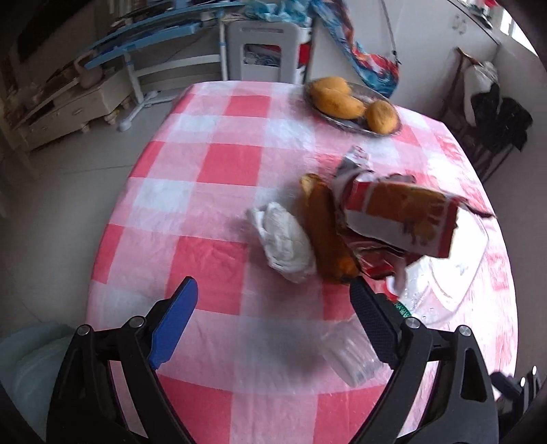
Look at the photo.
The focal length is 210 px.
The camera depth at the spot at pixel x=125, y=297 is 13 cm.
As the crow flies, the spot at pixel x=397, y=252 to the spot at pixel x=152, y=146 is 25 cm.
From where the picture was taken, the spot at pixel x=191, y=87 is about 27 cm away.
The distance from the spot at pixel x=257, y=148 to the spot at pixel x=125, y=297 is 19 cm.
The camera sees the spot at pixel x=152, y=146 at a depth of 20 cm.
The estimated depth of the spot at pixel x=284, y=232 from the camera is 15 cm.
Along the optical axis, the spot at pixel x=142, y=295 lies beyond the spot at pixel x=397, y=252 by 3 cm.
